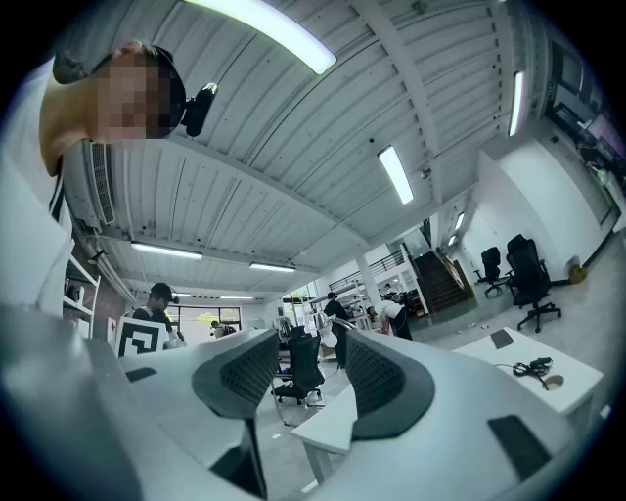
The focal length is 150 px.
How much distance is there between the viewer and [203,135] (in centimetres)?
119.5

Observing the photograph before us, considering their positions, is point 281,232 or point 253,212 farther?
point 281,232

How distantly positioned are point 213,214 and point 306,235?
191.9cm

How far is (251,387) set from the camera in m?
0.071

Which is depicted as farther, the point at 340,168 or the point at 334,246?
the point at 334,246

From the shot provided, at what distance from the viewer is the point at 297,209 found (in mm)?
2591

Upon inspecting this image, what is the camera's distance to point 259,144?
4.942ft

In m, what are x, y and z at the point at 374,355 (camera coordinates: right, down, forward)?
(0.036, 0.055, 0.071)

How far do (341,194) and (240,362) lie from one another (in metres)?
2.779

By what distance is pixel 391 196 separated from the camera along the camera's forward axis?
2699mm

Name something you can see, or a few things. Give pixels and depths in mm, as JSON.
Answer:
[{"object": "office chair", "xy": [298, 368], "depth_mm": 1408}]

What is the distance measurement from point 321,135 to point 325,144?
0.449 feet

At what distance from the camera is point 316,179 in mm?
2150

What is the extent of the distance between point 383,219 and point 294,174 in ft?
8.163

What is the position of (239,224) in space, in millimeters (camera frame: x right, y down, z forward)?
(-1326, -615, 2578)

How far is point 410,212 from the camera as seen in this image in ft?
10.750

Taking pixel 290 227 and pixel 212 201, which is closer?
pixel 212 201

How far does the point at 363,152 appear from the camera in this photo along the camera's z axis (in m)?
1.821
